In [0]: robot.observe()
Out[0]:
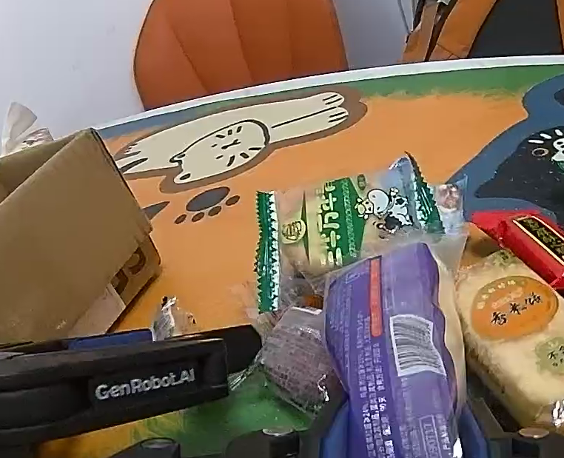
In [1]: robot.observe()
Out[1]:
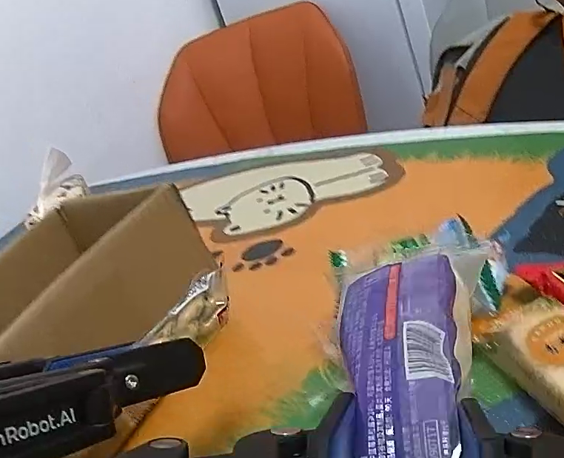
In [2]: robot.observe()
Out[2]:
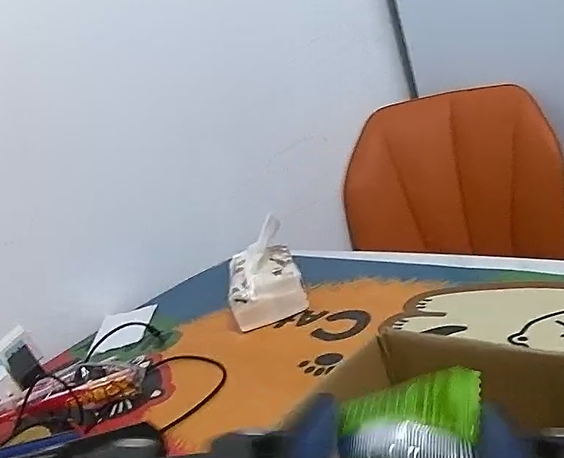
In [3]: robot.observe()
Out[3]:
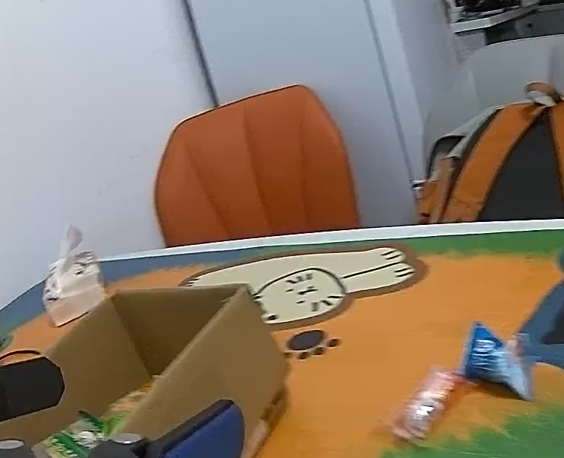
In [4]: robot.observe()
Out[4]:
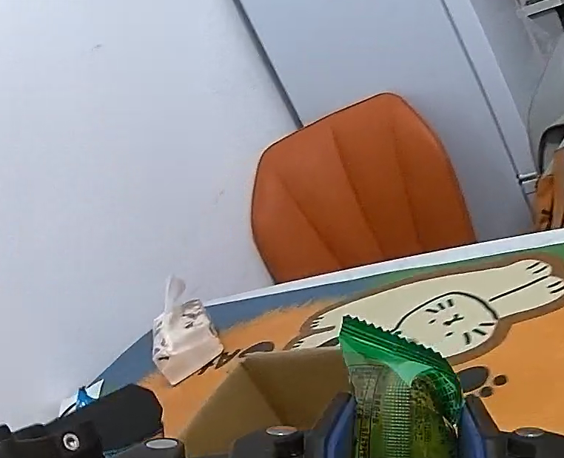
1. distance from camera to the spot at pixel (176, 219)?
Approx. 115.2 cm.
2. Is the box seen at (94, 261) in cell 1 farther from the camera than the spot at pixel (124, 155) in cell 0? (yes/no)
No.
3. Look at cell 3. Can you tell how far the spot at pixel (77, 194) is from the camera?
Approx. 114.4 cm.
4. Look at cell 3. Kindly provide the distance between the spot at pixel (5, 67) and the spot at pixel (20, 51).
Approx. 5.0 cm.
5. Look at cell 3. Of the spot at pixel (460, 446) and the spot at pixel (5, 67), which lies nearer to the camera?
The spot at pixel (460, 446).
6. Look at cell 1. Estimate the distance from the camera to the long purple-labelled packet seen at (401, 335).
Approx. 14.5 cm.
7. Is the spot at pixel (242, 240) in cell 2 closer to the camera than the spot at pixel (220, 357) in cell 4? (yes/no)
No.
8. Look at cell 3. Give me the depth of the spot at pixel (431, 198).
Approx. 95.3 cm.
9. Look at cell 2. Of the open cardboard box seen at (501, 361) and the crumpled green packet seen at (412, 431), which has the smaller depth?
The crumpled green packet.
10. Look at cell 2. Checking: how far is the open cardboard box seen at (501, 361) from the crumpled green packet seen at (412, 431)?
Approx. 18.7 cm.
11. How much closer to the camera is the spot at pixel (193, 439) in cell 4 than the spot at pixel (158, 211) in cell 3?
95.4 cm.
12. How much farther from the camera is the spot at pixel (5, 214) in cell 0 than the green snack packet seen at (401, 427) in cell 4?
13.3 cm.
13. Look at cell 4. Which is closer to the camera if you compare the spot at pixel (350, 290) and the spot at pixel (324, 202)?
The spot at pixel (350, 290).
